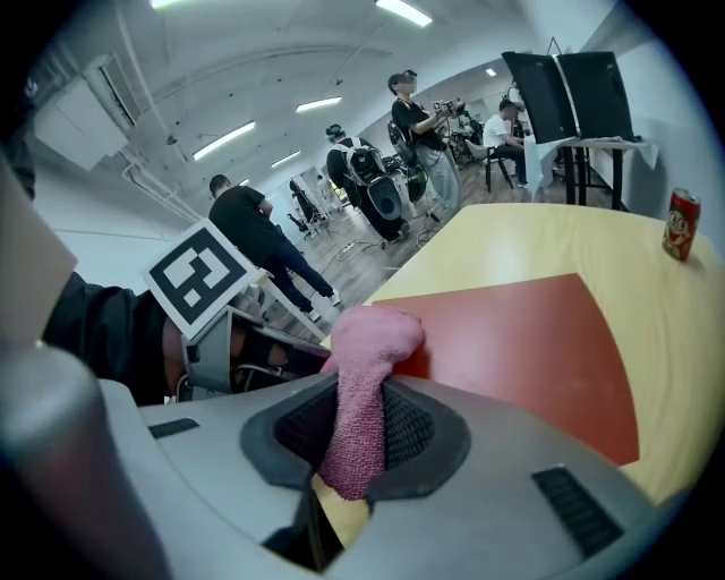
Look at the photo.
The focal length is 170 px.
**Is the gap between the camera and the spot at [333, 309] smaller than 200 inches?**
yes

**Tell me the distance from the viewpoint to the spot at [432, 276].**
281 millimeters

